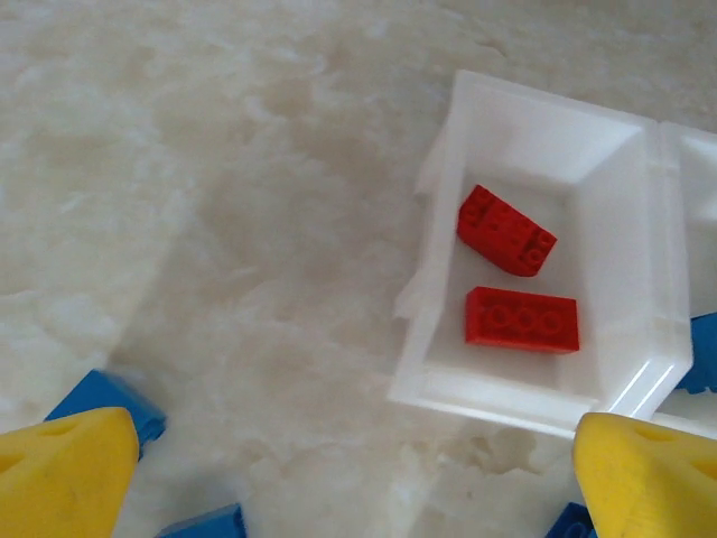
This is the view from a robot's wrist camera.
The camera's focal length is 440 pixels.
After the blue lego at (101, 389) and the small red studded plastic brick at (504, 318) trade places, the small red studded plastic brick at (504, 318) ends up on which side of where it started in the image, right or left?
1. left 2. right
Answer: 1.
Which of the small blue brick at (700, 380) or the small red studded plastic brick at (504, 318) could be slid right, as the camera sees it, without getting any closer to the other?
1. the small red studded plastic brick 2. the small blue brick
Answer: 2.
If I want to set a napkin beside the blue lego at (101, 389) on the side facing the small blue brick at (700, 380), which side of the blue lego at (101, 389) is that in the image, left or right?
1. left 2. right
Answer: 2.
